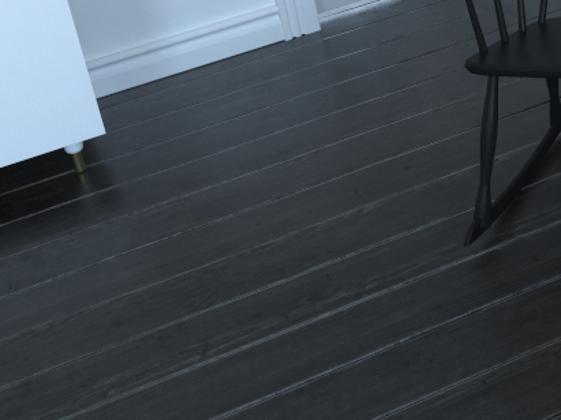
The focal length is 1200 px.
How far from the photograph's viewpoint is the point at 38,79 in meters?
3.05

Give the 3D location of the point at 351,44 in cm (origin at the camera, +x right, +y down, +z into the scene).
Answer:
(22, -51, 367)

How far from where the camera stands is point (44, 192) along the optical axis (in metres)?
3.22

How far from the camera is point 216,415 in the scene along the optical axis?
7.51ft

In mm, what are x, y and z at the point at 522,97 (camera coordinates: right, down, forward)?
(634, -292, 3118)

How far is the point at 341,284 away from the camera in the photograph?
101 inches

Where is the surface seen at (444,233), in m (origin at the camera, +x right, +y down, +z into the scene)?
(0.36, 0.05, 2.64)

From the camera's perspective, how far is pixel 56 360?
2554 mm

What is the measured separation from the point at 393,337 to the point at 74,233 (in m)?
0.97

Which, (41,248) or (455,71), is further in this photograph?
(455,71)

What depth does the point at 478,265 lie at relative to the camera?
2507mm

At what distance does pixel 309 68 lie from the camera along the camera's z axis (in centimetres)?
357

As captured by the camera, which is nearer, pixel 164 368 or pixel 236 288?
pixel 164 368

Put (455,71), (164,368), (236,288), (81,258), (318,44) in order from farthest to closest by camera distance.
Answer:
(318,44) → (455,71) → (81,258) → (236,288) → (164,368)

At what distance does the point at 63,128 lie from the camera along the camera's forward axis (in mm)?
3130

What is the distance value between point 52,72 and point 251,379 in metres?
1.09

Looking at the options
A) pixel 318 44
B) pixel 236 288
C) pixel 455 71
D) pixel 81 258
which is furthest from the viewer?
pixel 318 44

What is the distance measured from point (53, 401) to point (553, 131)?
1.27 meters

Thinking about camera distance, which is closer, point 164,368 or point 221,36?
point 164,368

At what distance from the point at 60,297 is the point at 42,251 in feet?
0.74

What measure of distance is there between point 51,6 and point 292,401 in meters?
1.25

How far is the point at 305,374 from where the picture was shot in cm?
233

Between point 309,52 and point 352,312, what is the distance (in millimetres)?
1396
